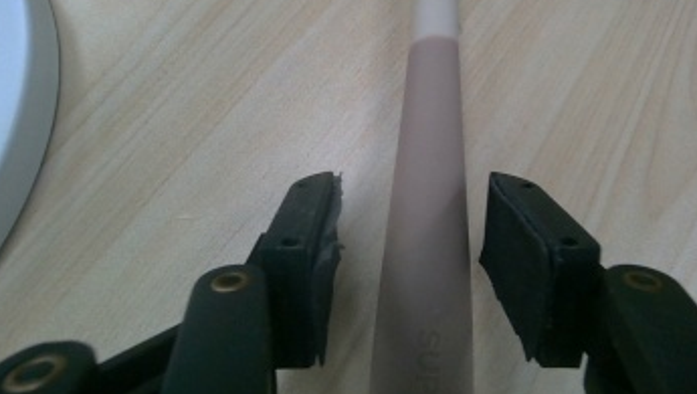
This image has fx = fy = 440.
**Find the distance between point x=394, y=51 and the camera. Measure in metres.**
The camera sees point x=394, y=51 at a depth of 0.139 metres.

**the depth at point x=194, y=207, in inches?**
Point x=194, y=207 lies at roughly 4.9 inches from the camera.

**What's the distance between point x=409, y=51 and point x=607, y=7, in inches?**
The direct distance between point x=409, y=51 and point x=607, y=7 works out to 3.0 inches.

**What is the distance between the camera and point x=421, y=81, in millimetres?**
From where the picture was taken, point x=421, y=81 is about 104 millimetres away.

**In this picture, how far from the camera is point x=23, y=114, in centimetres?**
Measured from the camera, point x=23, y=114 is 12.0 centimetres away.

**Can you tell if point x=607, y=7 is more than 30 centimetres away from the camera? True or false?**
false

